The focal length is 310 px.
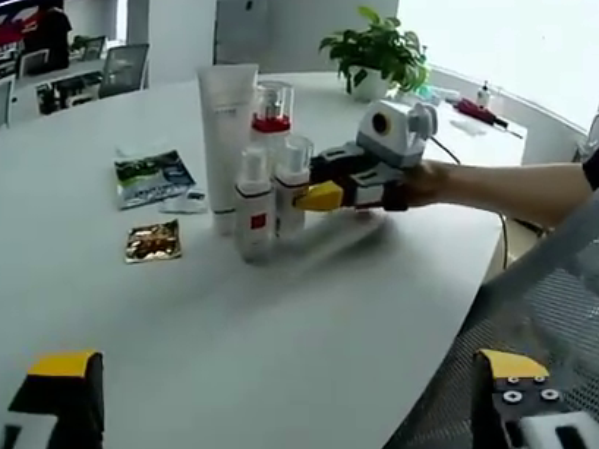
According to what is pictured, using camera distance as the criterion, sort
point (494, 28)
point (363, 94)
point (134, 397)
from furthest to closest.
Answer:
point (494, 28), point (363, 94), point (134, 397)

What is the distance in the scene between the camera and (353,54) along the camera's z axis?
0.964 m

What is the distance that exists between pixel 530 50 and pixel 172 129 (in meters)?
2.391

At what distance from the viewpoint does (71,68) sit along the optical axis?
6.516ft

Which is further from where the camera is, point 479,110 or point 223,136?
point 479,110

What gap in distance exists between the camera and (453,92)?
1.451 meters

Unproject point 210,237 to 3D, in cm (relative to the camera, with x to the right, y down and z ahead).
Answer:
(-10.1, 1.5, 34.1)

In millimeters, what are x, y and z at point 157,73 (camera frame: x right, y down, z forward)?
(-1320, -1405, 2417)

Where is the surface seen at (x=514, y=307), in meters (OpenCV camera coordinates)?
(0.227, 0.089, 0.259)

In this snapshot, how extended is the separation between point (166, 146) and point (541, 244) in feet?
2.002

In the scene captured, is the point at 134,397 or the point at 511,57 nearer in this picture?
the point at 134,397

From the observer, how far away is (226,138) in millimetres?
280

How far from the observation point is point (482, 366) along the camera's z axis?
0.092 meters

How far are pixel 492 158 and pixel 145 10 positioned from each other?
113.62 inches

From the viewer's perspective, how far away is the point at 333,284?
30.4 centimetres

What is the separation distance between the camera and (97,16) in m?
4.018

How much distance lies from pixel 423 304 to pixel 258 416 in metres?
0.194

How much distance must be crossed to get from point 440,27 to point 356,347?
2.571 metres

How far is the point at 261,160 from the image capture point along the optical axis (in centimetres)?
25.8

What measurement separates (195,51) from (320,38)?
1.217 metres

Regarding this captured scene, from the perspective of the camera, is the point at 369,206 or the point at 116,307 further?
the point at 369,206

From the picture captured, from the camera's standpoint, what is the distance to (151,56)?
7.467ft

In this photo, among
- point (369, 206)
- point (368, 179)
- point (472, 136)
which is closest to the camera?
point (368, 179)
